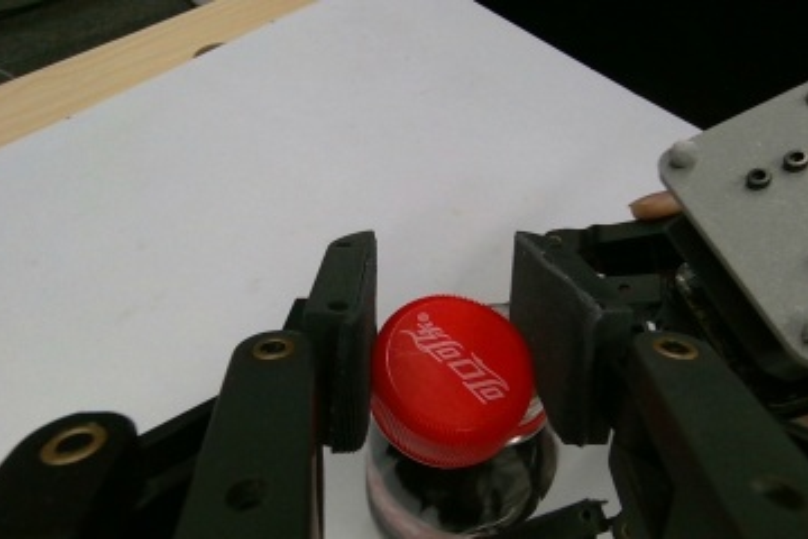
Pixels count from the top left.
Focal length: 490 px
- Does the red cap have a width larger than 0.06 m? Yes or no?
- no
